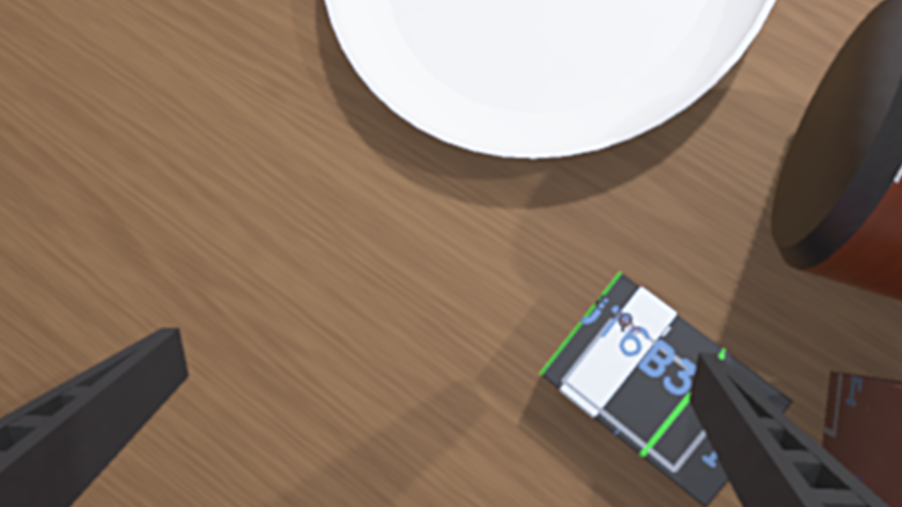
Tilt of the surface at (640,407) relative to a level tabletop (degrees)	0°
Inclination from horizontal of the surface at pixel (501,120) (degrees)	21°
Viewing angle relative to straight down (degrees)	15°
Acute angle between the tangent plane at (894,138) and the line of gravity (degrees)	42°
